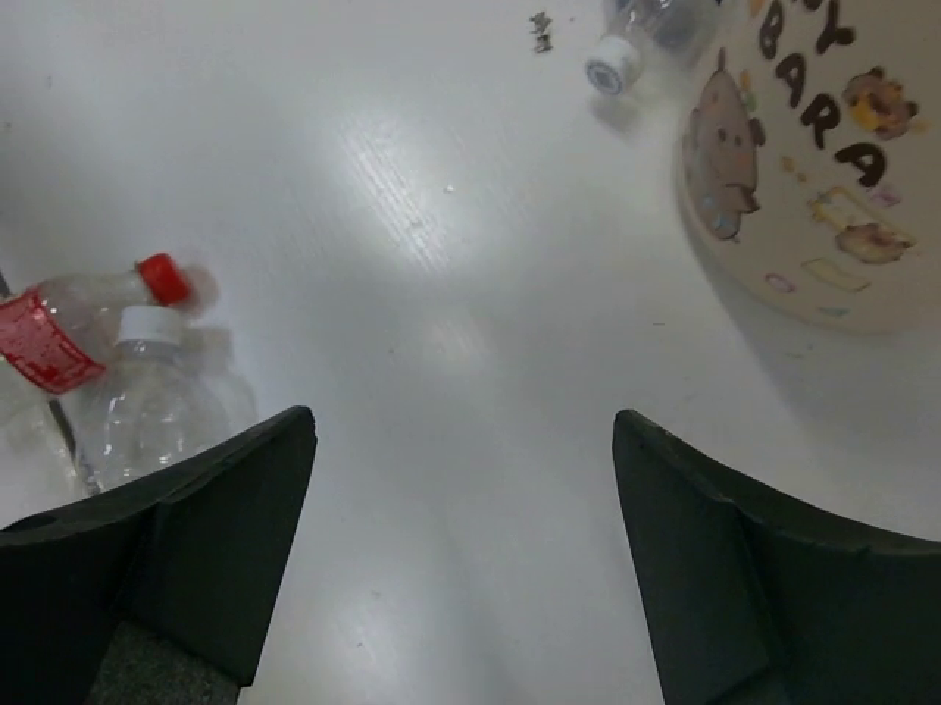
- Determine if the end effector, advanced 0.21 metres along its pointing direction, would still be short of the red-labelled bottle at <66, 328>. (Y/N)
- N
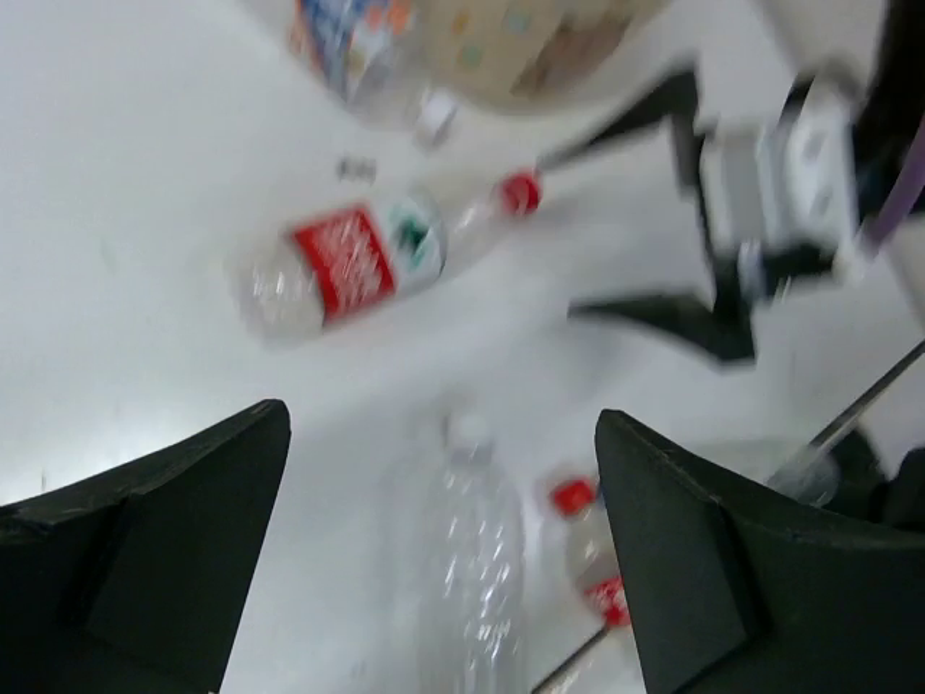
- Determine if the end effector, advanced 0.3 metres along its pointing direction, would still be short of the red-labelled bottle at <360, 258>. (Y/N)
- N
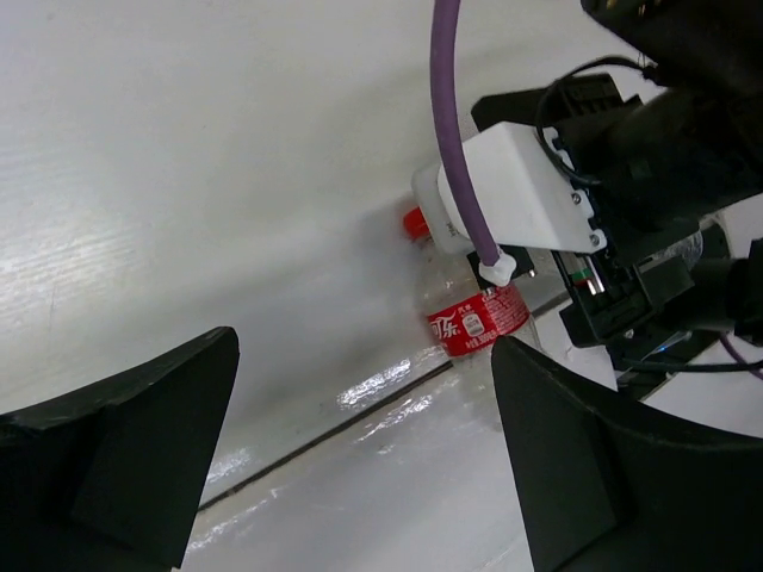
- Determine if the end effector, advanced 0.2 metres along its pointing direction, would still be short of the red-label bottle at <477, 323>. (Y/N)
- N
